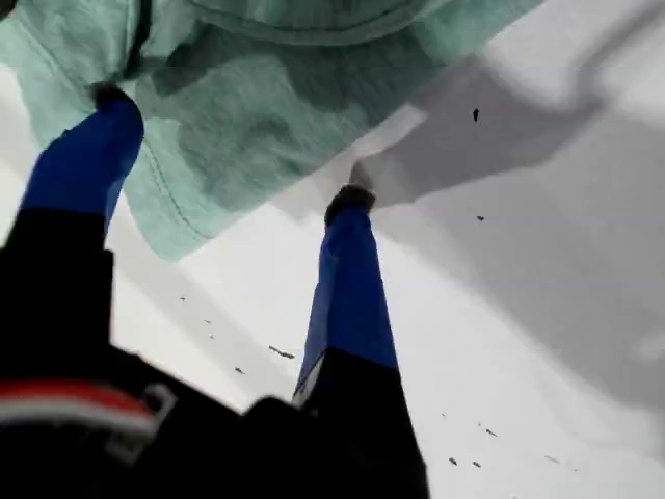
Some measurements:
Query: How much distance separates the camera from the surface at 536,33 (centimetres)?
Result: About 10.4 centimetres.
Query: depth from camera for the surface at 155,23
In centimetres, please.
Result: About 14.0 centimetres.
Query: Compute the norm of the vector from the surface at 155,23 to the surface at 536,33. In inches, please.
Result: About 3.9 inches.
